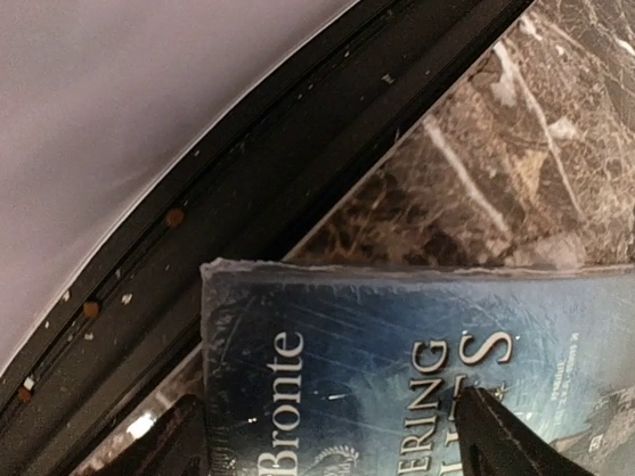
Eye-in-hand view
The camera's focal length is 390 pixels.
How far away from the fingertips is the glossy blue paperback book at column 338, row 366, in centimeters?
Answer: My estimate: 1.7 centimeters.
